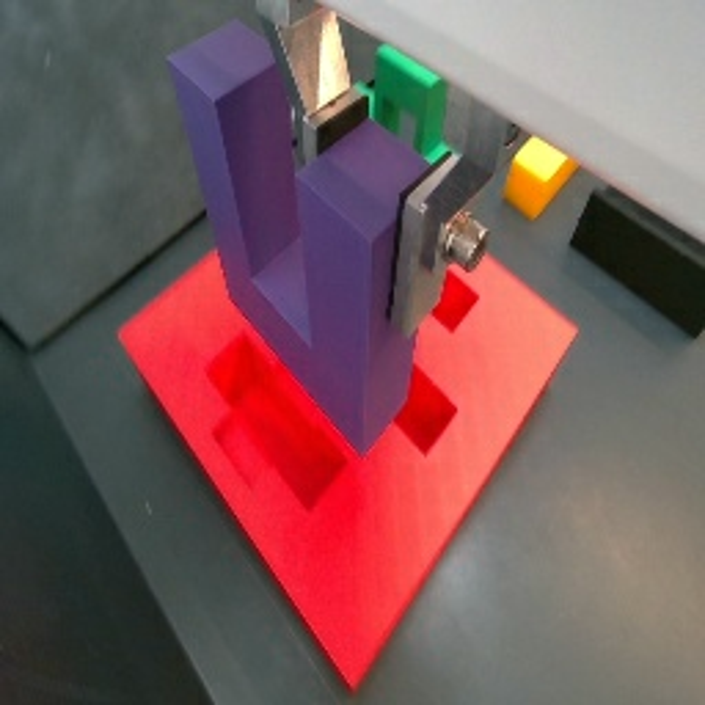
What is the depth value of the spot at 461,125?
about 487mm
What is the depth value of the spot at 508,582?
about 279mm
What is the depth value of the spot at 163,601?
about 275mm
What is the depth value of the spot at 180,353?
about 292mm
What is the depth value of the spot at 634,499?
about 302mm
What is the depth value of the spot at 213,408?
about 275mm
